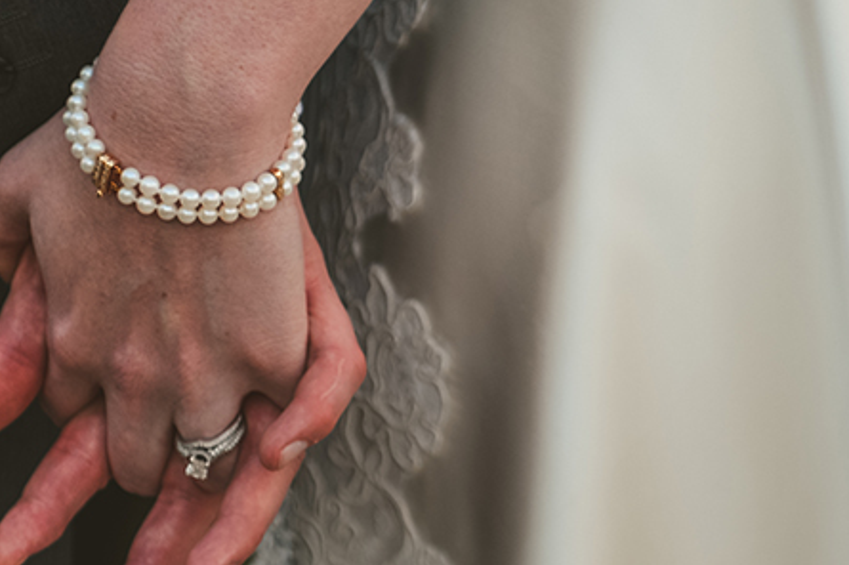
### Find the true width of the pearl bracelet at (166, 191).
Approximately 5.9 cm.

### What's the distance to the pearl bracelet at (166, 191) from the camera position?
37.2 cm or so.

